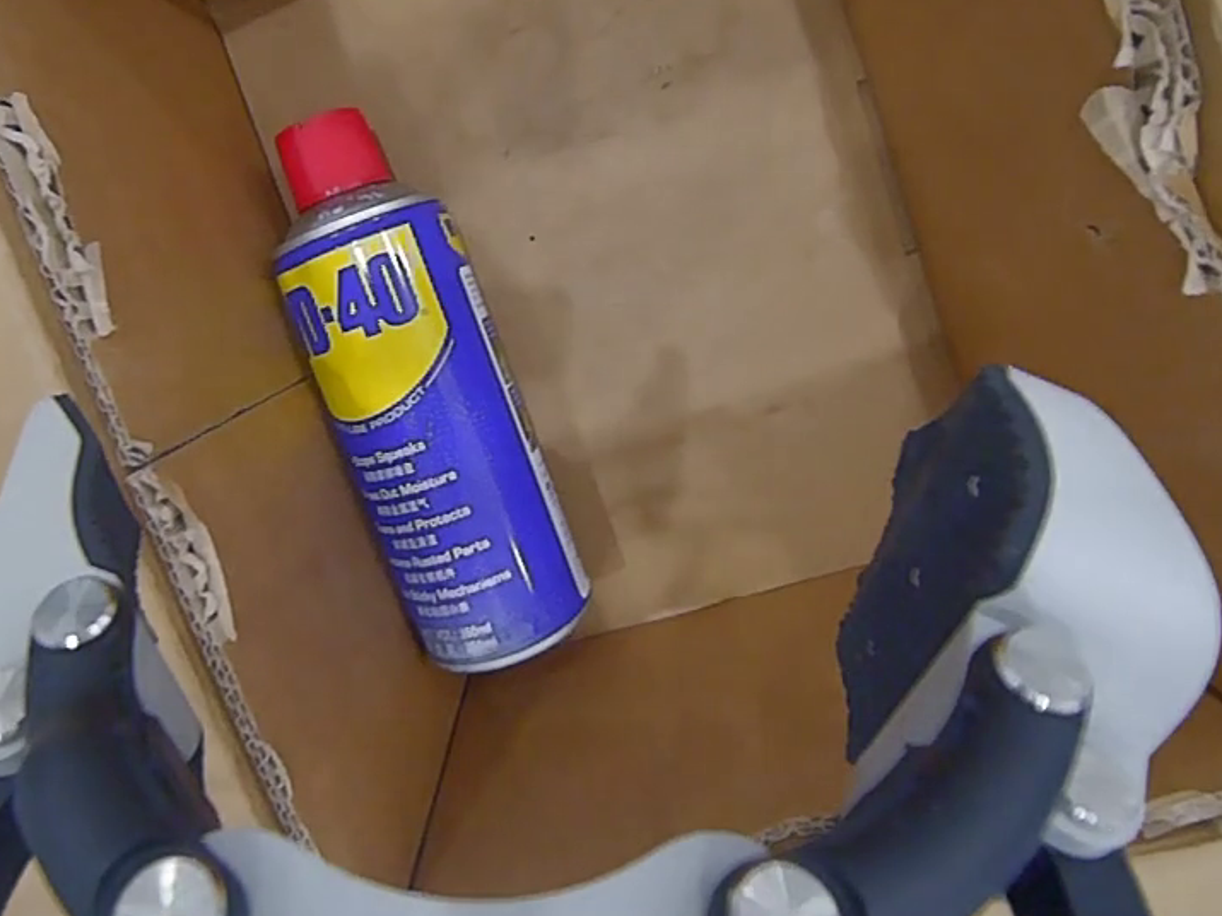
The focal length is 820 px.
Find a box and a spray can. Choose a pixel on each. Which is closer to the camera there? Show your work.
Box: pixel (954, 2), depth ≈ 20.9 cm
Spray can: pixel (428, 411), depth ≈ 26.1 cm
Depths: 20.9 < 26.1
Answer: box
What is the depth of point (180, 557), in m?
0.184
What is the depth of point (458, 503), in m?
0.264
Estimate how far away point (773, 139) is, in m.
0.295
